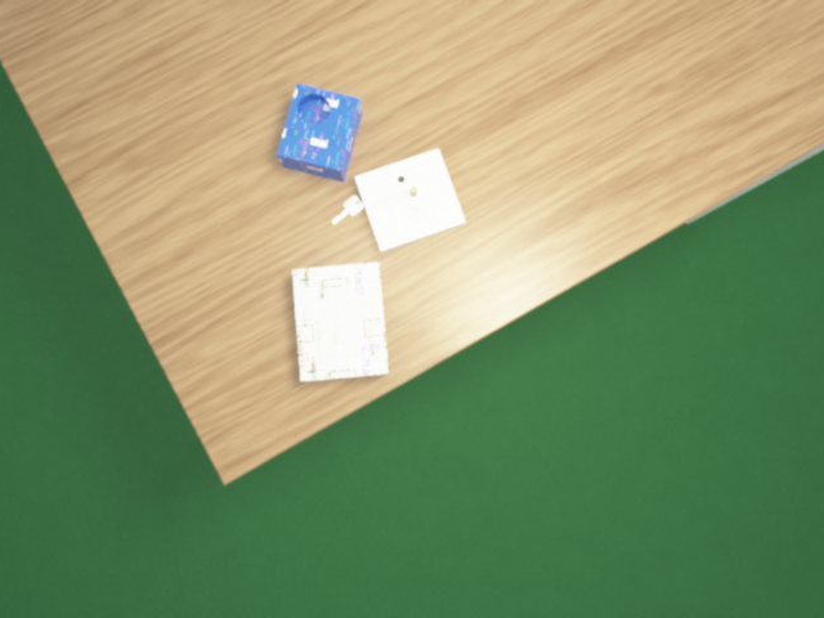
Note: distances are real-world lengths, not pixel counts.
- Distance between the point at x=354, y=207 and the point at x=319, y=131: 10 cm
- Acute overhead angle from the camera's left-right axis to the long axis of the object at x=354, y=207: 40°
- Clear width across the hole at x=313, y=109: 4 cm
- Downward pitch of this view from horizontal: 83°
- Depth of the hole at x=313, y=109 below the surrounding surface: 2 cm
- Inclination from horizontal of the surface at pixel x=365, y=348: 0°
